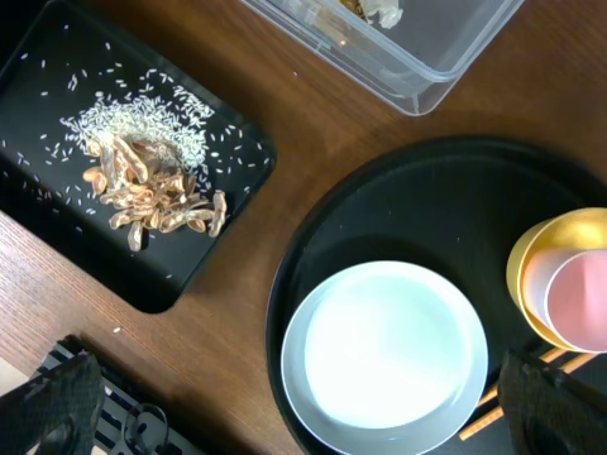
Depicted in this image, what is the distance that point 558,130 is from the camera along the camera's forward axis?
378 mm

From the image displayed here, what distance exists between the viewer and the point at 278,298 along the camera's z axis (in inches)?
14.89

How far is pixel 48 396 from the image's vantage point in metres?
0.075

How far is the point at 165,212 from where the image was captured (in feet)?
1.236

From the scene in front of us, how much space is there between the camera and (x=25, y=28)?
372mm

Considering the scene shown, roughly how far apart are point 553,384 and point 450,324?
0.328m

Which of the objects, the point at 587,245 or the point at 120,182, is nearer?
the point at 587,245

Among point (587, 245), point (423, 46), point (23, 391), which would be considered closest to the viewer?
point (23, 391)

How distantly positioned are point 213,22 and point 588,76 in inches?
13.77

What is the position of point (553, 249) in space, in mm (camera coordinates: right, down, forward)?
(199, 18, 324)

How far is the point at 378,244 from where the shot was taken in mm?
385

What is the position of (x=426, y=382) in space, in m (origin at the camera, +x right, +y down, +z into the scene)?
(0.118, 0.148, 0.391)

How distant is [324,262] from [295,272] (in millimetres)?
29

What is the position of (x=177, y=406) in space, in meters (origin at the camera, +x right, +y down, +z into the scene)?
(-0.124, 0.176, 0.402)

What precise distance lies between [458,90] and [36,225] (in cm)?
41.1

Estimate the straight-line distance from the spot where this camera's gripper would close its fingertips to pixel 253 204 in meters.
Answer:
0.299

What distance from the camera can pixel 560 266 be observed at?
29.7cm

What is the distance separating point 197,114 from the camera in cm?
37.7

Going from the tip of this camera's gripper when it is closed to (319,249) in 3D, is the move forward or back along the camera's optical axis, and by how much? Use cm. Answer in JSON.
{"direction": "forward", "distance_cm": 29.0}

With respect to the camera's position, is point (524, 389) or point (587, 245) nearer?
point (524, 389)

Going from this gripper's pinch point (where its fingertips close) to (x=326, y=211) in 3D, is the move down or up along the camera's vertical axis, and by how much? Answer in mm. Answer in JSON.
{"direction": "up", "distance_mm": 49}

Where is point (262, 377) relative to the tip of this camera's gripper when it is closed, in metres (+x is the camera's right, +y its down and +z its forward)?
(-0.039, 0.111, 0.303)

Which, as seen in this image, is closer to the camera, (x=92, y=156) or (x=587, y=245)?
(x=587, y=245)

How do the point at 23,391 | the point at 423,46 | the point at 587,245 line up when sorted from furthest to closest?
the point at 423,46 → the point at 587,245 → the point at 23,391

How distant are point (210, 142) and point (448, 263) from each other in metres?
0.249

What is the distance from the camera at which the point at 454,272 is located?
1.264ft

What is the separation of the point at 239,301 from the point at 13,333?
226 millimetres
